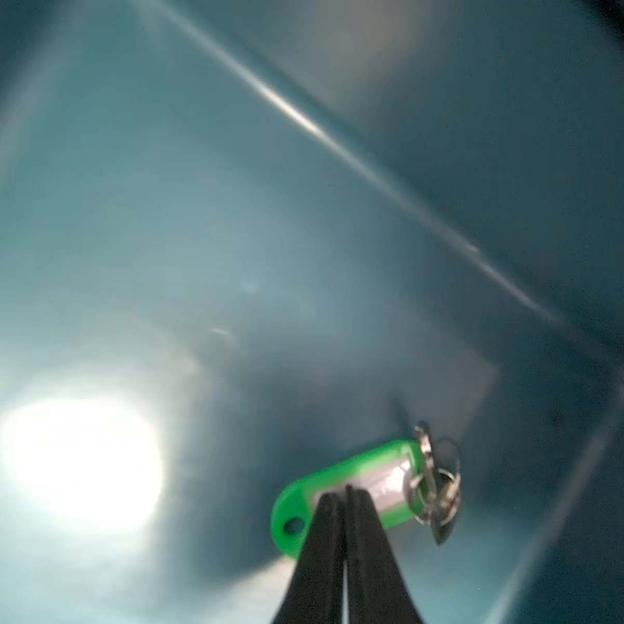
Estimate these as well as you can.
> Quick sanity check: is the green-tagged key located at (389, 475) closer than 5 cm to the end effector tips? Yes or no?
Yes
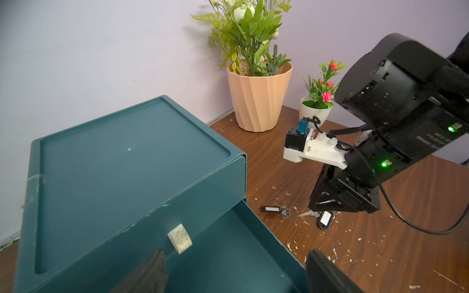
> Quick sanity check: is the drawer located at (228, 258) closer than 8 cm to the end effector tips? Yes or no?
No
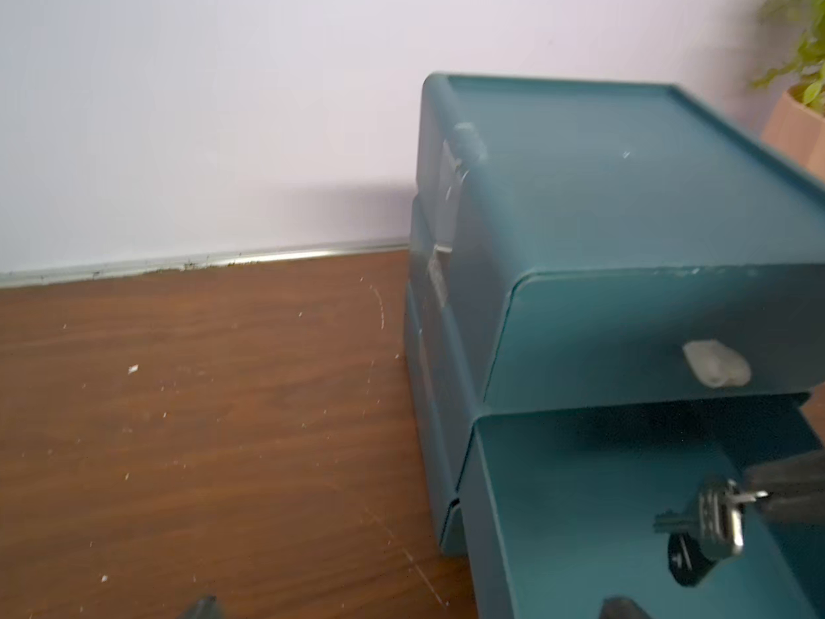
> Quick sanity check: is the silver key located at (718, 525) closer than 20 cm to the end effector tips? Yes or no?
Yes
